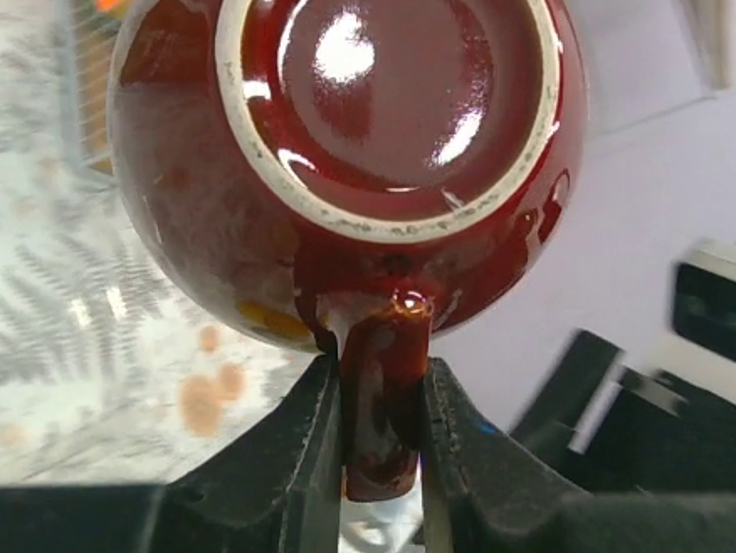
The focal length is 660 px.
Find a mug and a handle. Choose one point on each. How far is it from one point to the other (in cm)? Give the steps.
Mug: at (346, 93), depth ≈ 10.6 cm
Handle: at (380, 331), depth ≈ 11.3 cm
Difference in the image plane ≈ 3.9 cm
Depth difference = 11.3 - 10.6 = 0.7 cm
Distance = √(difference in the image plane² + depth difference²) = √(3.9² + 0.7²) = 4.0 cm
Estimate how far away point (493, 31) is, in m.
0.111
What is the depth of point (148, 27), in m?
0.107
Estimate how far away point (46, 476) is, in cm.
37.2
